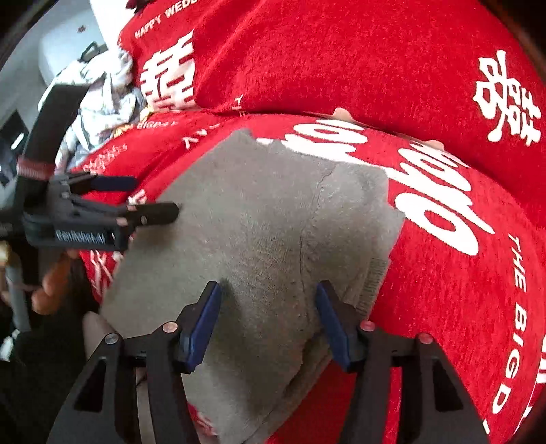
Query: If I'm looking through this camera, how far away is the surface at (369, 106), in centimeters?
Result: 28.8 cm
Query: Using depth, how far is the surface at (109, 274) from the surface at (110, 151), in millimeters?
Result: 476 mm
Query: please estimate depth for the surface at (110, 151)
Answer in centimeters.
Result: 48.3 cm
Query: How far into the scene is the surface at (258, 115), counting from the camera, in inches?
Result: 17.6 in
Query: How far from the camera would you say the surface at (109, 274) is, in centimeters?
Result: 23.7 cm
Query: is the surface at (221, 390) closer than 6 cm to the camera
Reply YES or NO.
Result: NO
